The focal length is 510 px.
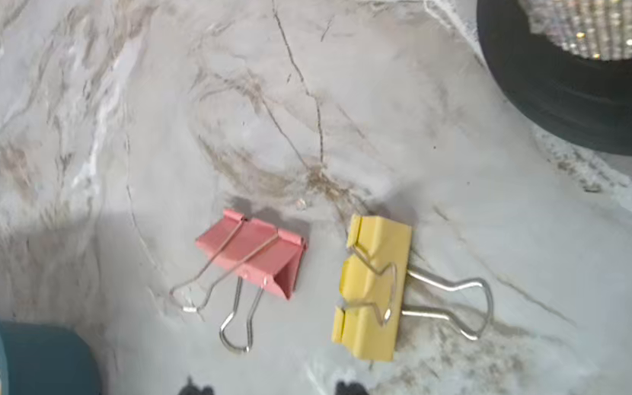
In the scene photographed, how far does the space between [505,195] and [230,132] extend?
0.15m

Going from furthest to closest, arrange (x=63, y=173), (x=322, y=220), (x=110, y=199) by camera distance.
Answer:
(x=63, y=173)
(x=110, y=199)
(x=322, y=220)

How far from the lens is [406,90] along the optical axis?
0.23 m

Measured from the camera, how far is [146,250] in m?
0.30

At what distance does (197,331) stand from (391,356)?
10.6 cm

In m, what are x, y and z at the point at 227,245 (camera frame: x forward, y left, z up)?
(0.251, 0.044, -0.020)

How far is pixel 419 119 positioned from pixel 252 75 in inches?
4.00

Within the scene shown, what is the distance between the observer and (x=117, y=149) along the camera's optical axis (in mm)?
329

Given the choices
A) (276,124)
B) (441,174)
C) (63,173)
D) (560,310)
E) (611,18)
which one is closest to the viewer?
(611,18)

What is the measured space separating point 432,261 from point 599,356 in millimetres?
62

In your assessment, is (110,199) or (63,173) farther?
(63,173)

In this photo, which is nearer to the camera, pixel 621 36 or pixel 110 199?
pixel 621 36

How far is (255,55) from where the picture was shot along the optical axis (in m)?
0.28

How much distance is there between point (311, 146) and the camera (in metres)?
0.26

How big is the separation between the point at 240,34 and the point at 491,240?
0.575ft

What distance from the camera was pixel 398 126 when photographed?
0.23m

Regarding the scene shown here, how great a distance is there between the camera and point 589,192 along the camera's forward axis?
195mm

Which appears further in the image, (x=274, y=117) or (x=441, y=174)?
(x=274, y=117)

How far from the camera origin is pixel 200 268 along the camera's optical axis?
0.911ft

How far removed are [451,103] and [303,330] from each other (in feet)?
0.38

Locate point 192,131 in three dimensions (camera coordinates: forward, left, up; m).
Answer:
(0.299, 0.074, 0.037)

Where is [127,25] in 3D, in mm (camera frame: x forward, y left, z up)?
(349, 137, 116)

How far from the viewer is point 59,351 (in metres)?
0.28
